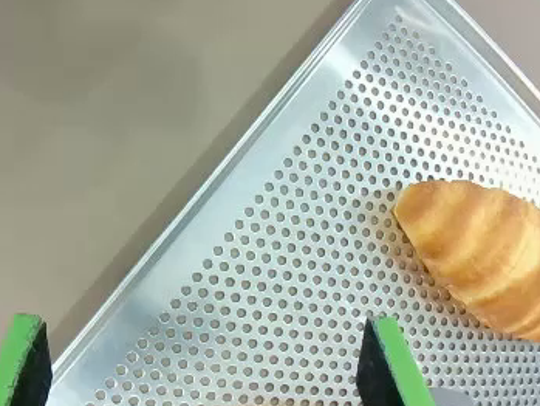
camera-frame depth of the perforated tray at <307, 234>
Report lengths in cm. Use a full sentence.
In camera coordinates, the perforated tray at <307, 234> has a depth of 27.9 cm.
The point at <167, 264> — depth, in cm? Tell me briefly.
The point at <167, 264> sits 25.7 cm from the camera.
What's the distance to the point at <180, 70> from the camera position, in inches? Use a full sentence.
The estimated depth of the point at <180, 70> from the camera is 10.5 in.
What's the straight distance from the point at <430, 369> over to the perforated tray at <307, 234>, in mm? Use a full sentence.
Taking depth into account, the point at <430, 369> and the perforated tray at <307, 234> are 106 mm apart.
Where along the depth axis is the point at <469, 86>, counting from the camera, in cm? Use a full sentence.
Relative to the camera, the point at <469, 86> sits at a depth of 31.4 cm.
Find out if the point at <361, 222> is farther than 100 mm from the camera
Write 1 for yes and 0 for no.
1
